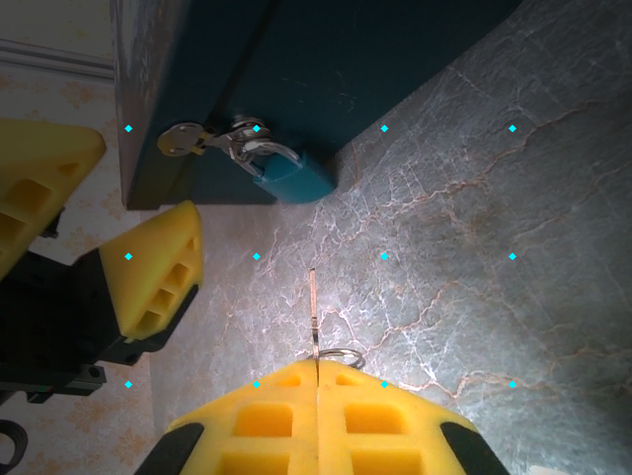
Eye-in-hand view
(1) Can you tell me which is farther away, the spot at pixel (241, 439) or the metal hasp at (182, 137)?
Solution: The metal hasp at (182, 137).
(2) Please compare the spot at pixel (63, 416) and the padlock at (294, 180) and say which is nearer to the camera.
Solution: The padlock at (294, 180).
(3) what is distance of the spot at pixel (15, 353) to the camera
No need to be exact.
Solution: 0.14 meters.
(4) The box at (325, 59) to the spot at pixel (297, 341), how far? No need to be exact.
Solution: 0.14 meters.
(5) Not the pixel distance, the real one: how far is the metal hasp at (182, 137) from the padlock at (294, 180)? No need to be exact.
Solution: 0.04 meters.
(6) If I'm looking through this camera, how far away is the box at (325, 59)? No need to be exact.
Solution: 0.10 meters.
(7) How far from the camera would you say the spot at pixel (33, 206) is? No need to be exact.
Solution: 0.12 meters.
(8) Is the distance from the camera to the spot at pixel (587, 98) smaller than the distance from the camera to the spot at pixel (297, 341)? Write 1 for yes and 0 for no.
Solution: 1
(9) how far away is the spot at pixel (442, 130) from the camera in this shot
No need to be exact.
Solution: 0.11 meters.
